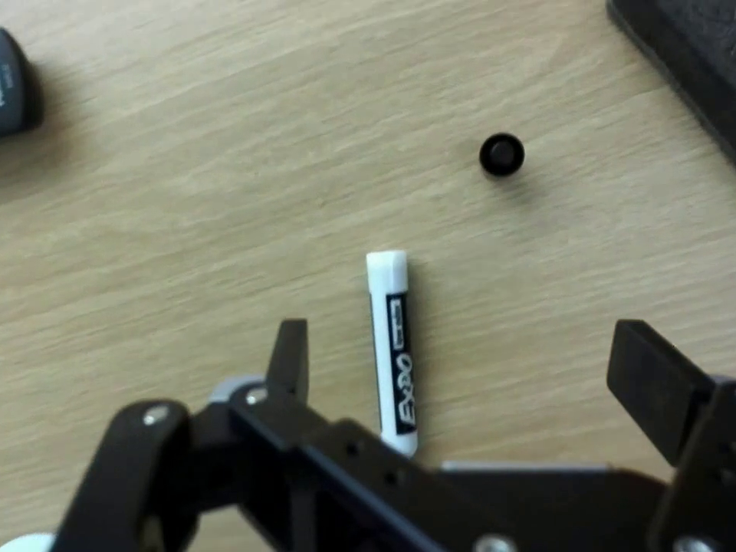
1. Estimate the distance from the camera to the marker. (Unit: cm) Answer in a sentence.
Seen from the camera, the marker lies at a depth of 25.4 centimeters.
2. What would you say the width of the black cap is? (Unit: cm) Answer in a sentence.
Edge to edge, the black cap spans 1.9 centimeters.
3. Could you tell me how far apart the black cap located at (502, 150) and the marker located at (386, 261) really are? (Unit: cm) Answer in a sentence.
The 3D distance between the black cap located at (502, 150) and the marker located at (386, 261) comes to 6.9 centimeters.
